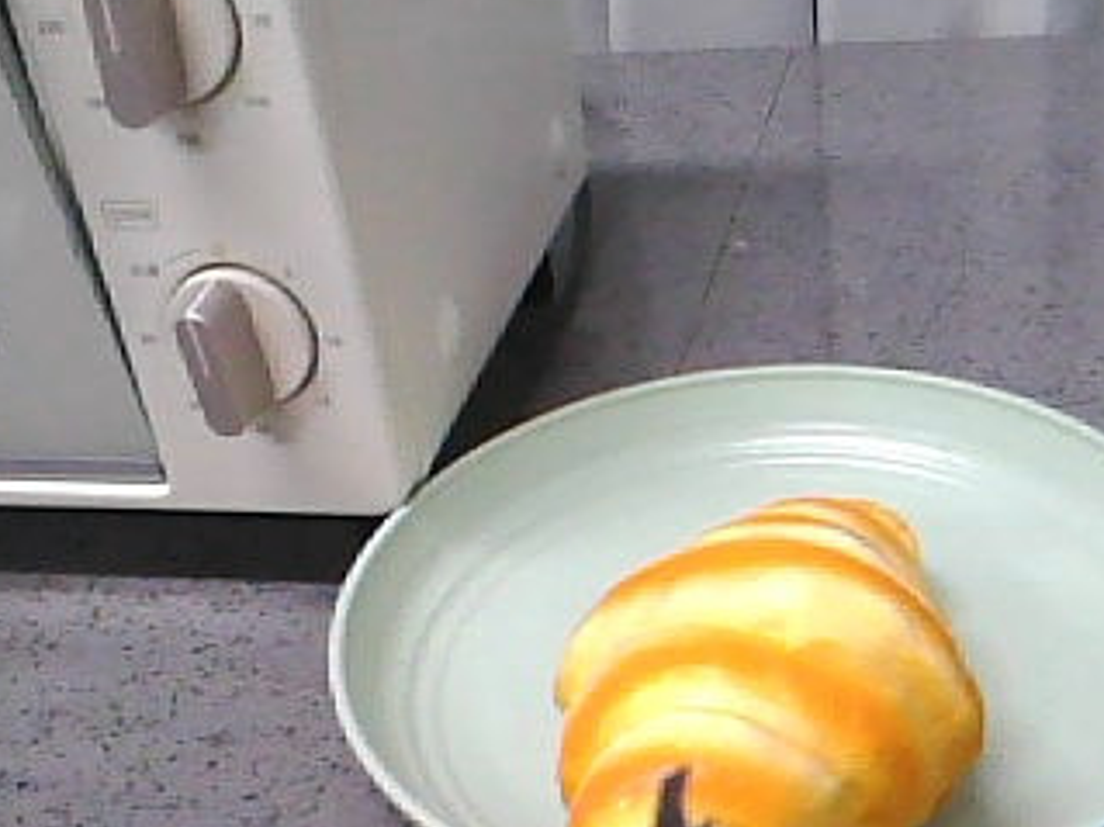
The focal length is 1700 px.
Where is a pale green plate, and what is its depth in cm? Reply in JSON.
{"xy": [1084, 586], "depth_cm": 39.4}
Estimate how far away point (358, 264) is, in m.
0.380
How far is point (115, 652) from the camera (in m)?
0.428
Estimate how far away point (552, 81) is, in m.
0.523
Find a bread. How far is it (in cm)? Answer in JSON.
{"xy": [776, 659], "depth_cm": 30.2}
